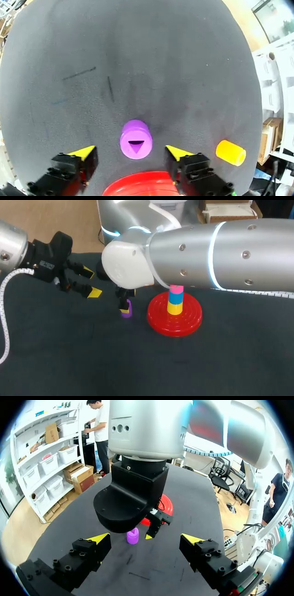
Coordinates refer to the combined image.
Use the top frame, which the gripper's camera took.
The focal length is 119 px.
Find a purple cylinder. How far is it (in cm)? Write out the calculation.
Location: (136, 138)
Opposite edges: (120, 139), (152, 139)
Size in pixels = 152 - 120 = 32 px
Actual size ≈ 2.9 cm
Depth = focal length · actual size / size in pixels = 119 · 2.9 / 32 = 10.8 cm
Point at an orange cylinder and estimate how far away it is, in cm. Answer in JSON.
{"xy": [231, 152], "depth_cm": 12.4}
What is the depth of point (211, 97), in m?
0.15
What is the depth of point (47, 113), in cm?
15.6
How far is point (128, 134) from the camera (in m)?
0.10
